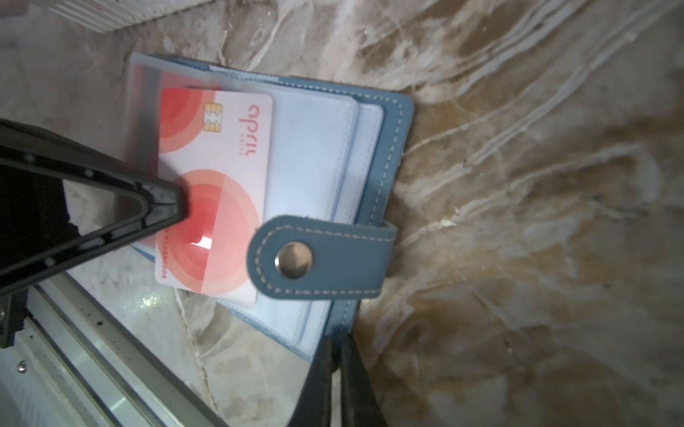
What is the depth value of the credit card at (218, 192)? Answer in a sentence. Seen from the camera, the credit card at (218, 192) lies at a depth of 11cm.
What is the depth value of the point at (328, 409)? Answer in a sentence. Seen from the camera, the point at (328, 409) lies at a depth of 6cm.
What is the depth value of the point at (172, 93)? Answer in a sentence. Seen from the camera, the point at (172, 93) lies at a depth of 12cm.
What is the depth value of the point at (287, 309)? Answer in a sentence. Seen from the camera, the point at (287, 309) lies at a depth of 10cm.
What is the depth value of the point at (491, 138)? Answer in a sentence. Seen from the camera, the point at (491, 138) lies at a depth of 8cm.
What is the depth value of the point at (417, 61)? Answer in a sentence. Seen from the camera, the point at (417, 61) lies at a depth of 8cm.
